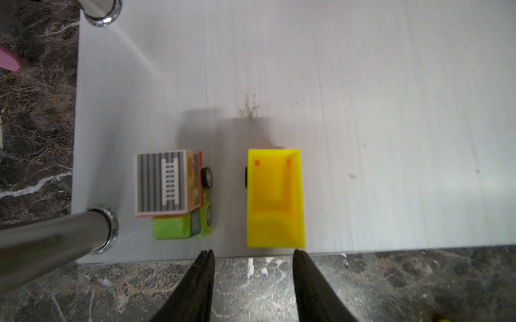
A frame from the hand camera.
Along the camera's left-right direction, which way would the yellow truck at pixel (274, 198) have to move to get closer to the green truck at pixel (172, 192): right or left? left
Using column numbers that increase to the right, is the column of the yellow truck at pixel (274, 198) the smaller number compared with the green truck at pixel (172, 192)? no
